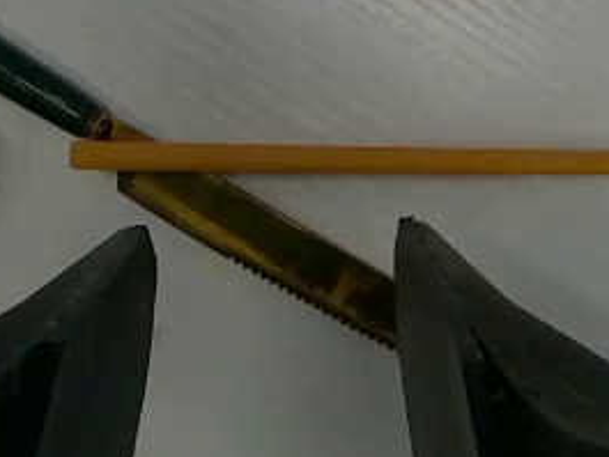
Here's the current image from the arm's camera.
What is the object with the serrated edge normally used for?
It is normally used for cutting things.

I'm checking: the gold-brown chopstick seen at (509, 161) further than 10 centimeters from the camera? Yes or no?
Yes.

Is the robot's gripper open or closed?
It's open.

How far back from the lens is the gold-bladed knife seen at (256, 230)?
20.8 centimeters.

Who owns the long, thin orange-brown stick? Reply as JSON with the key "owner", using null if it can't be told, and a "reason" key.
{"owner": null, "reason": "The photo doesn't show who owns the stick."}

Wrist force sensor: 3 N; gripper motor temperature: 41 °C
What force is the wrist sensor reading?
3 N

